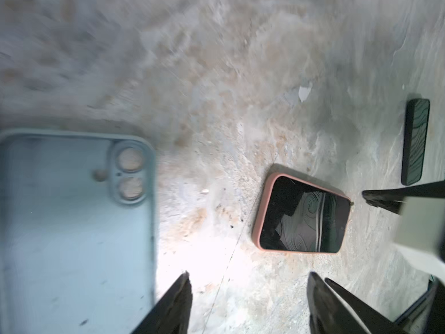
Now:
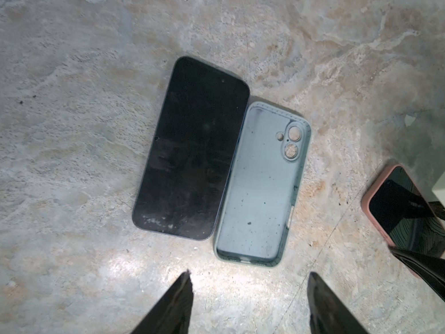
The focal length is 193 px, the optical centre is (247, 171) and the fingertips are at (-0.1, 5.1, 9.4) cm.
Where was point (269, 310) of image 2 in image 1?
out of view
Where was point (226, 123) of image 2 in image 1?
out of view
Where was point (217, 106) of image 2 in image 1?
out of view
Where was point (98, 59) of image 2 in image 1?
out of view
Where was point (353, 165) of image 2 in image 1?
[241, 172]
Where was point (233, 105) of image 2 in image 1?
out of view
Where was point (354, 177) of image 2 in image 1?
[246, 186]
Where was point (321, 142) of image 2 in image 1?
[185, 157]
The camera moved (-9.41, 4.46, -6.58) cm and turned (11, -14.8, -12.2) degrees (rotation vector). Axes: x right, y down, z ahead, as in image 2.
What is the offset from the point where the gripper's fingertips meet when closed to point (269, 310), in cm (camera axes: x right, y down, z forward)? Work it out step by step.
In image 1: out of view, so can't triangulate
Depth by eye: about 20.8 cm
Right of the camera: about 2.4 cm
Down from the camera: about 14.1 cm
From the fingertips = (right, down, depth) - fingertips = (2.4, 14.1, 20.8) - (-0.1, 5.1, 9.4) = (2.5, 9.0, 11.4) cm
Is that point where the fingertips would close? no
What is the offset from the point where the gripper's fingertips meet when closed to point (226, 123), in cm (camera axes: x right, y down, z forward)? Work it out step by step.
In image 1: out of view, so can't triangulate
Depth by eye: about 18.3 cm
Right of the camera: about -2.1 cm
Down from the camera: about -4.2 cm
From the fingertips = (right, down, depth) - fingertips = (-2.1, -4.2, 18.3) - (-0.1, 5.1, 9.4) = (-2.0, -9.3, 8.9) cm
Is that point where the fingertips would close? no
